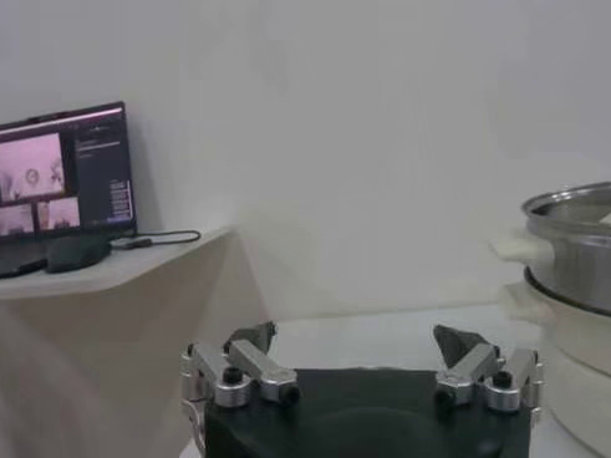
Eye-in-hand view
1. How far is the spot at pixel (421, 65) from where the picture was taken? Give it in cm. Tell me briefly.
That's 67.6 cm.
2. Report the depth value at the spot at pixel (396, 191). Give it in cm. Tell me briefly.
Approximately 72.1 cm.
3. What distance separates the spot at pixel (600, 102) from the camera? Give it in cm. Tell me briefly.
That's 61.5 cm.
4. which is deeper the spot at pixel (25, 423) or the spot at pixel (331, 173)
Tell me briefly.
My answer is the spot at pixel (25, 423).
5. What's the range from the camera to the spot at pixel (64, 50)? Give it in cm. Tell me briefly.
I'd say 84.8 cm.
